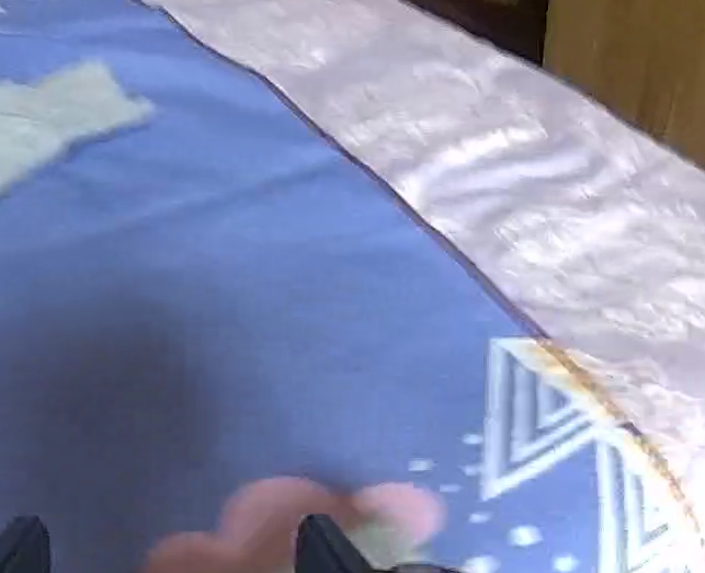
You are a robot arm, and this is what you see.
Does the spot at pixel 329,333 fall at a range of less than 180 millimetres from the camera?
No
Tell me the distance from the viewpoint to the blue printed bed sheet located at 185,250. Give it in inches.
11.5 inches
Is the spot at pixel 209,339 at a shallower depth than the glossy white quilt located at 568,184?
Yes
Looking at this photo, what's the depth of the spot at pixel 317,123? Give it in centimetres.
35.8 centimetres
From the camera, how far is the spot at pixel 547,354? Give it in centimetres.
25.0 centimetres
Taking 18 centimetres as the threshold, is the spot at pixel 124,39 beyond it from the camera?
Yes
